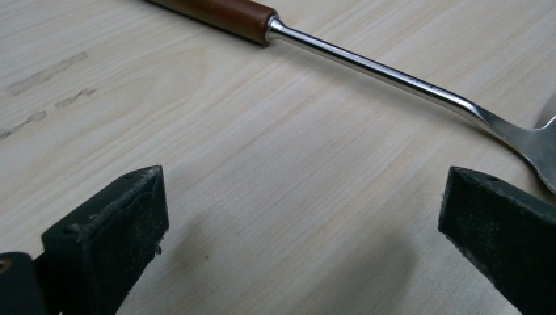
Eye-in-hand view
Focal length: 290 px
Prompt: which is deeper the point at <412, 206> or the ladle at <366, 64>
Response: the ladle at <366, 64>

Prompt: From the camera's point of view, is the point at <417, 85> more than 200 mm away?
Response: no

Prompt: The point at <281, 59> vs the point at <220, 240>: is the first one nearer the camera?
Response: no

